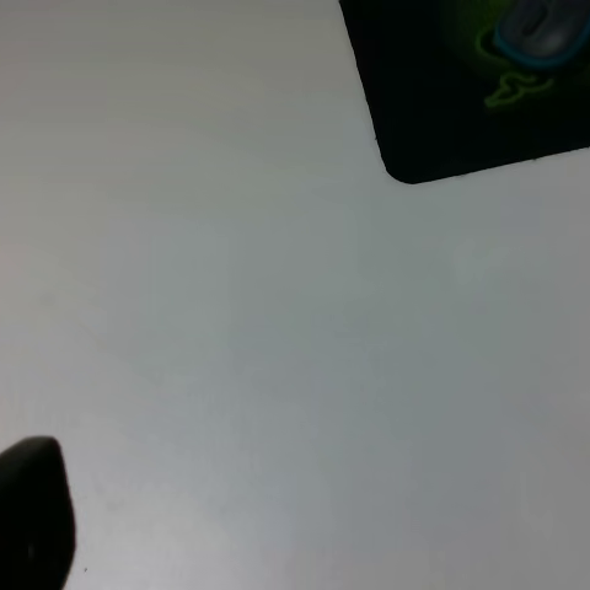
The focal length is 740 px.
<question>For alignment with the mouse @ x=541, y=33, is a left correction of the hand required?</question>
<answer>No</answer>
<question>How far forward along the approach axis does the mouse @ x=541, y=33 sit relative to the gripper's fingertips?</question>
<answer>The forward distance from the fingertips along the gripper's axis to the mouse @ x=541, y=33 is 15.8 in.</answer>
